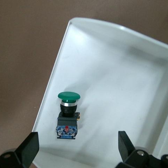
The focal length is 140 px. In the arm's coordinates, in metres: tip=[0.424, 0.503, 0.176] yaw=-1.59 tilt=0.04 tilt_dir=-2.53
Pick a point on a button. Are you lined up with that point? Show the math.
Button: pixel (68, 113)
Going straight down, the gripper lands at: (79, 108)
Offset right in the image: about -0.020 m
Offset up in the image: about 0.001 m
Image right, in the arm's axes = (cos(yaw), sin(yaw)) = (cos(-1.59), sin(-1.59)) = (-0.019, -1.000)
Image up, in the arm's axes = (-sin(yaw), cos(yaw)) = (1.000, -0.019)
Move = offset right * image right + offset up * image up = -0.020 * (-0.019, -1.000) + 0.001 * (1.000, -0.019) = (0.001, 0.020) m
Goal = tip + move = (0.424, 0.503) + (0.001, 0.020) = (0.425, 0.523) m
Distance to move = sqrt(0.001^2 + 0.020^2) = 0.02002 m
Lined up (within 0.02 m)? 0.02002 >= 0.02, so no
